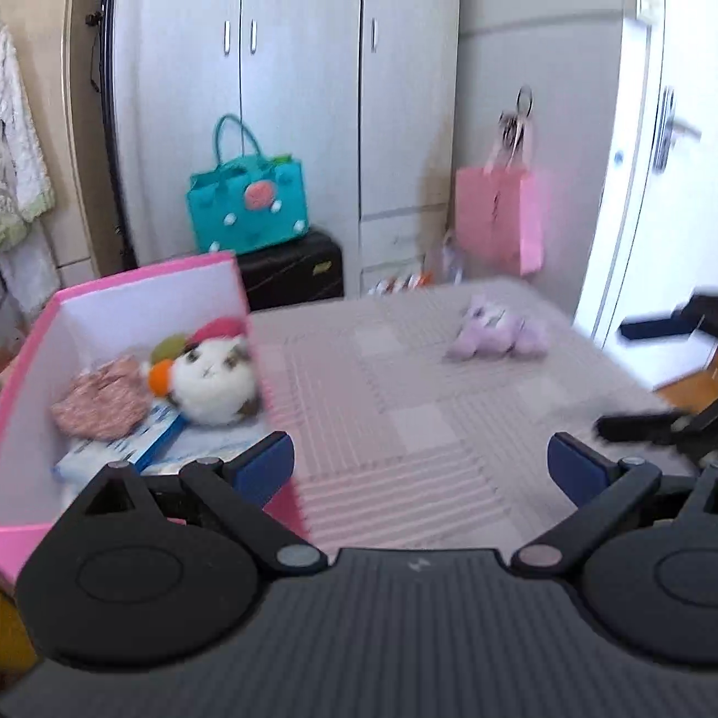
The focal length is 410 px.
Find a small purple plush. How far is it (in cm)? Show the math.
Location: (492, 330)
Edge pixels: (463, 326), (533, 358)
Apparent span = √((533 − 463)² + (358 − 326)²) = 77 px
Real span ≈ 8.2 cm
Distance from the camera = focal length × real span / apparent span = 410 × 8.2 / 77 = 43.7 cm
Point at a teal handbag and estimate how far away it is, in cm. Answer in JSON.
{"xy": [247, 205], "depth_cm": 87.8}
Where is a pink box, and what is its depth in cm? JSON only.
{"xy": [90, 322], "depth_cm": 32.3}
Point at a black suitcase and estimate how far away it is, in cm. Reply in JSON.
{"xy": [302, 270], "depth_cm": 100.8}
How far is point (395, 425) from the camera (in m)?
0.347
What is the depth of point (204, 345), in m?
0.295
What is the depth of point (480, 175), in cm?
109.5
